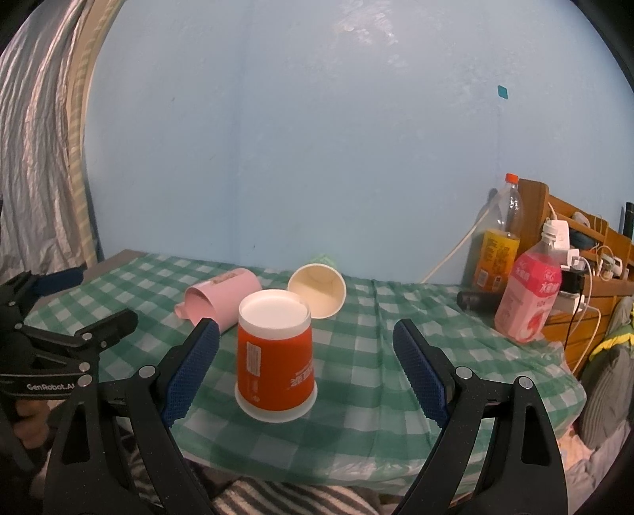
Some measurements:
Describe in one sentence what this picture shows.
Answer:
Black gripper jaws with blue pads reach towards an orange container with a white lid on a green and white checked cloth, with a pink mug, a paper cup and two bottles nearby against a light blue wall.
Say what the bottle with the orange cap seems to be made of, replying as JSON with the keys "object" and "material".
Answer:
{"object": "bottle with the orange cap", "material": "clear plastic"}
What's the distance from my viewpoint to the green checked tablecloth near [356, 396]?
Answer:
22.6 centimetres.
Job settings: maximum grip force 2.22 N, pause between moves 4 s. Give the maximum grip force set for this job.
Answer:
2.22 N
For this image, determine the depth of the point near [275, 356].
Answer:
17.4 centimetres.
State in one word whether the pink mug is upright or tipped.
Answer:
Tipped
